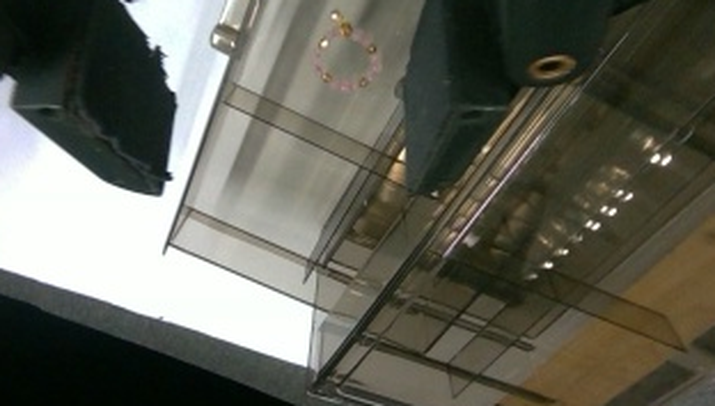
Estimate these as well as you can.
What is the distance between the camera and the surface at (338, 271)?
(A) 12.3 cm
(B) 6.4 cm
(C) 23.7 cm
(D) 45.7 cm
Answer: C
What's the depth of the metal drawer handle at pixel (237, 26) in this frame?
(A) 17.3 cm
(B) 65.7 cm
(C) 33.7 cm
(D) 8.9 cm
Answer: A
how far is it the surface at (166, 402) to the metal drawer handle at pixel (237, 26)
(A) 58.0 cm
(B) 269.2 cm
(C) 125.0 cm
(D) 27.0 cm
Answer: C
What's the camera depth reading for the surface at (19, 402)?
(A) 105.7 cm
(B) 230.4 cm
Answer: A
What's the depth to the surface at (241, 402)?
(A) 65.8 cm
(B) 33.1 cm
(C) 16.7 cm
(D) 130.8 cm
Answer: D
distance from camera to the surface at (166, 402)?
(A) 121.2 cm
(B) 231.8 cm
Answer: A
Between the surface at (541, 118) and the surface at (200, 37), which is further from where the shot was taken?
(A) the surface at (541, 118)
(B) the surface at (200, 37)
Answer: B
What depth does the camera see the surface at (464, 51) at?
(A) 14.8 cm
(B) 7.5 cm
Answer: B
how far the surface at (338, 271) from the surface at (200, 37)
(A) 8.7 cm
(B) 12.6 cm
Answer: B
